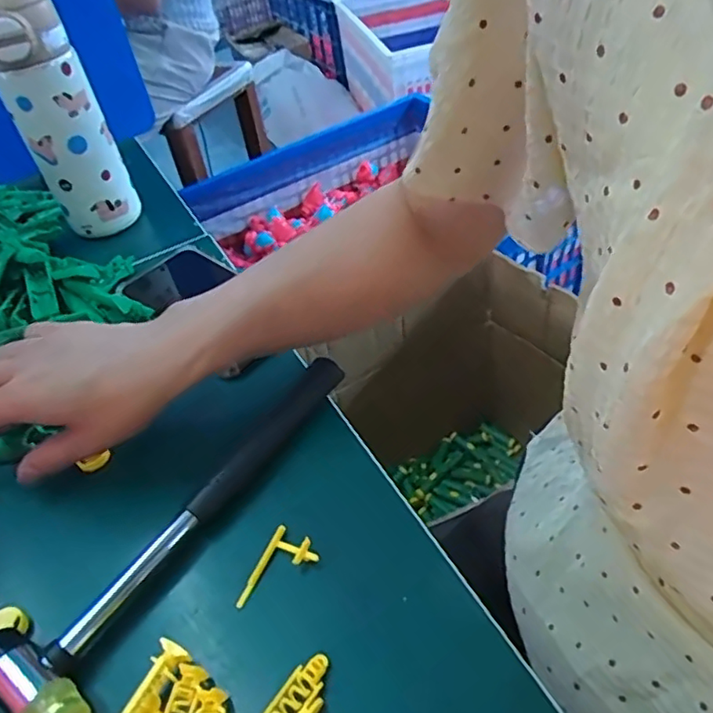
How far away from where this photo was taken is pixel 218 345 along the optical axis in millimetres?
320

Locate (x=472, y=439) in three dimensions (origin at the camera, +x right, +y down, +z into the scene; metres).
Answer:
(0.224, 0.160, 1.147)

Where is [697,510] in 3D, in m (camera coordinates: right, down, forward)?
(0.119, 0.054, 0.211)

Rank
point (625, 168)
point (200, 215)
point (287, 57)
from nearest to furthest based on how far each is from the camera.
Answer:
point (625, 168), point (200, 215), point (287, 57)

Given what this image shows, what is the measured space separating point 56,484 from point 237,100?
1220mm

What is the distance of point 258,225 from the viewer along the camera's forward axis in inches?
52.07

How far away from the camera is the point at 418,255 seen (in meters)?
0.347

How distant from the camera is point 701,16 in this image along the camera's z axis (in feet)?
0.516

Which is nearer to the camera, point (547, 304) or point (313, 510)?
point (313, 510)

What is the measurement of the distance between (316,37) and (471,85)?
8.539 feet

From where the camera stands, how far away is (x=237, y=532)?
0.318 metres

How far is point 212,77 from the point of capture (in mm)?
1246

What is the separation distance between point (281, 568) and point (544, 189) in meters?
0.221

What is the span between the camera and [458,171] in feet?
0.939

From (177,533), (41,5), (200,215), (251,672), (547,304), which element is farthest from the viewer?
(200,215)

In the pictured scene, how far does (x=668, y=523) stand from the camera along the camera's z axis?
221 mm

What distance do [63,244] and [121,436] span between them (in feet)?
0.934

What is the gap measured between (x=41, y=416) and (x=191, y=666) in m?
0.151

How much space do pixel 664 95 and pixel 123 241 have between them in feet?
1.656

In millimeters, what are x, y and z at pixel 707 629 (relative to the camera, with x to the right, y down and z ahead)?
(146, 113, 252)

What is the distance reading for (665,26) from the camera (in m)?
0.164

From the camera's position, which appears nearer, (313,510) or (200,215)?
(313,510)

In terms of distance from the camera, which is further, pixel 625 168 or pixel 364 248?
pixel 364 248
